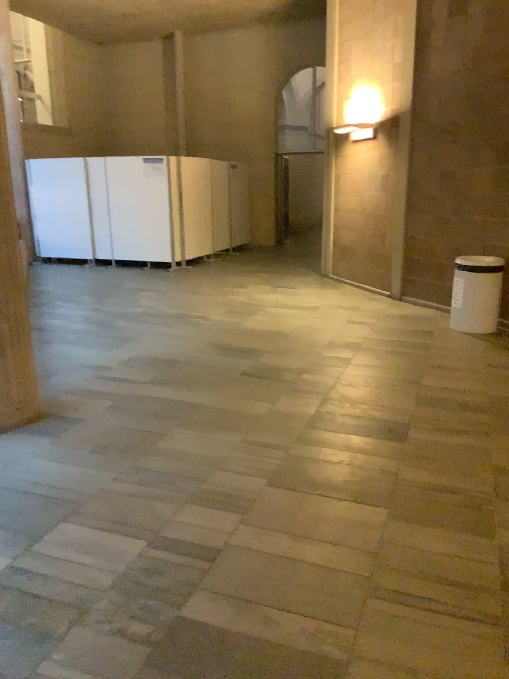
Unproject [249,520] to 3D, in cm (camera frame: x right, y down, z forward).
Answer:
(-2, 84, 251)

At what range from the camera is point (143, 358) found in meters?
4.77

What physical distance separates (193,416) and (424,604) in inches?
76.9

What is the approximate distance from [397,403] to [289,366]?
1022mm

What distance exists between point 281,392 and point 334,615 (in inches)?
84.7

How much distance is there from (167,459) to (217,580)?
1.04 meters

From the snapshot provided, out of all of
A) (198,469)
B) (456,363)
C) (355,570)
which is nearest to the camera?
(355,570)

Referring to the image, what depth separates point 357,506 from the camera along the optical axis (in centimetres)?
261

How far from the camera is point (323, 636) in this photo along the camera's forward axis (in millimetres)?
1854

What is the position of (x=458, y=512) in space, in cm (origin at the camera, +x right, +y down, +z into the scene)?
(93, 81, 256)

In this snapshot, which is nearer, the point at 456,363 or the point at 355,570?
the point at 355,570

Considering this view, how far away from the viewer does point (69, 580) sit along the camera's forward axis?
2127 millimetres

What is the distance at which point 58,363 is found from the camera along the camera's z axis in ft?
15.1

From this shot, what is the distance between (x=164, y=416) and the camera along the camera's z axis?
3.62 metres

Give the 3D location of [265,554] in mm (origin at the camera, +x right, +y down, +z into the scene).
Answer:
(47, 896, 2275)

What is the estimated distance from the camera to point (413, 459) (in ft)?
10.1

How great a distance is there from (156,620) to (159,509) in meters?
0.70

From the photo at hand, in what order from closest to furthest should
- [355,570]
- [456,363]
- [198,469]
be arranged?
[355,570] → [198,469] → [456,363]

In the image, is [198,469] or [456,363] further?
[456,363]

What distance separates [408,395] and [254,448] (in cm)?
135

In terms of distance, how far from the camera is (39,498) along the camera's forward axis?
2695 millimetres

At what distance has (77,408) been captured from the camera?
375cm
